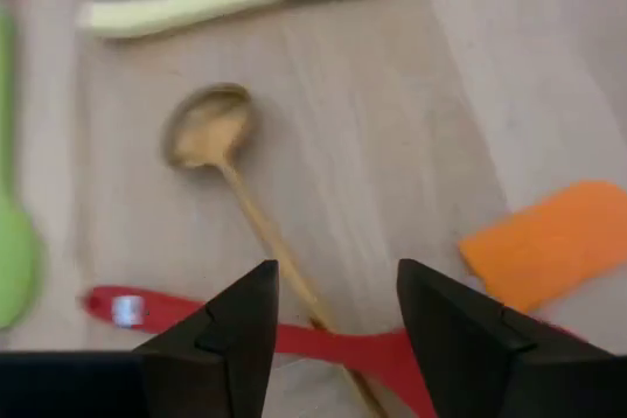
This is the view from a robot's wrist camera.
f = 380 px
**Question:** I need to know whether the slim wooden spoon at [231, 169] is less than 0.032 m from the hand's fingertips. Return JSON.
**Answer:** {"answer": false}

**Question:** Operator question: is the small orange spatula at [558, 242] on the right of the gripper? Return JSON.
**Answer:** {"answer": true}

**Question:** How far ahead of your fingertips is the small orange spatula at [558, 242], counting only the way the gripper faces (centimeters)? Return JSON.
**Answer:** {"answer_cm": 2.8}

